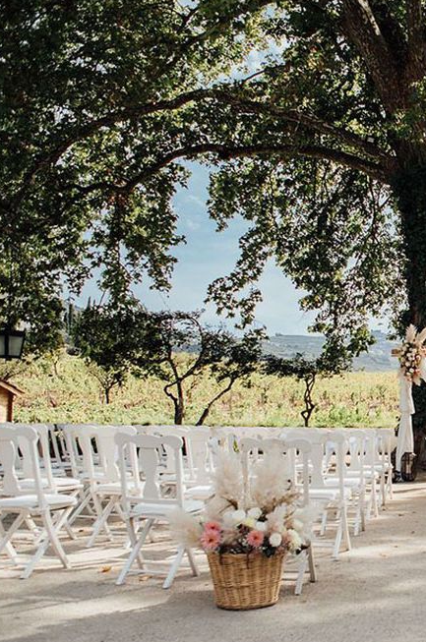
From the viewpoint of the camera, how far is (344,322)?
56.7 ft

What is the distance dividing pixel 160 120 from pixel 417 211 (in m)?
4.72

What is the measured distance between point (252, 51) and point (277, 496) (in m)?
13.0

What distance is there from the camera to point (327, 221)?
677 inches

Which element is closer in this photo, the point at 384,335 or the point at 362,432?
the point at 362,432

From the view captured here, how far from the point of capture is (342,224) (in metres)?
17.3

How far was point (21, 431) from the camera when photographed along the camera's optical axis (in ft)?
20.8

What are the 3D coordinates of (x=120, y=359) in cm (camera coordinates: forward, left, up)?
(1717, 178, -74)

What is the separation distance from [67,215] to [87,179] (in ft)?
4.85

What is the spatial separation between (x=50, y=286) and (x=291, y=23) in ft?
20.7

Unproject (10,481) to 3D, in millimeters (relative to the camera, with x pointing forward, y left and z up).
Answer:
(6630, 1511, -1196)

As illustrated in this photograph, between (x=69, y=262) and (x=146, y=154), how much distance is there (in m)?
2.39

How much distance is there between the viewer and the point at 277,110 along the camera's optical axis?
13563 mm

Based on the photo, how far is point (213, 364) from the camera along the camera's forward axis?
56.7 ft

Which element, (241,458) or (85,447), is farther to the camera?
(85,447)

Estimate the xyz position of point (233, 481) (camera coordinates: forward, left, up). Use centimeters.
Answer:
(544, -13, -98)

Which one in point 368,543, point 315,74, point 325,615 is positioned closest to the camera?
point 325,615

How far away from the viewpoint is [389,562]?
6.67m

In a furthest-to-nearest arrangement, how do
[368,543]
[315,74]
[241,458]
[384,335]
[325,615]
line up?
1. [384,335]
2. [315,74]
3. [368,543]
4. [241,458]
5. [325,615]

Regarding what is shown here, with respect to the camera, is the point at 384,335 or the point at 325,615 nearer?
the point at 325,615

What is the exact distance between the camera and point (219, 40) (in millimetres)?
15175

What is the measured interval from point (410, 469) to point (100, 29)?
27.2 ft

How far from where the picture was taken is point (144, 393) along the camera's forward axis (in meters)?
19.7
